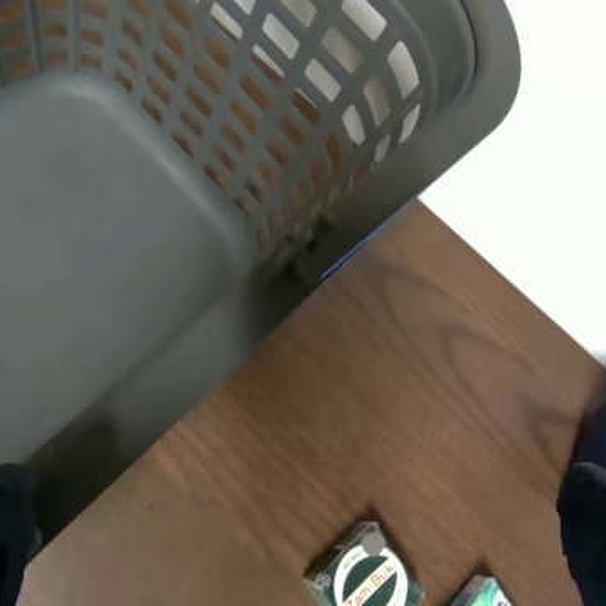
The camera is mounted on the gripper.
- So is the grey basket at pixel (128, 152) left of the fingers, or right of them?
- For the grey basket at pixel (128, 152), it's left.
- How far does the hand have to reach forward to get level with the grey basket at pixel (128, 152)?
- Looks like 35.1 centimeters.
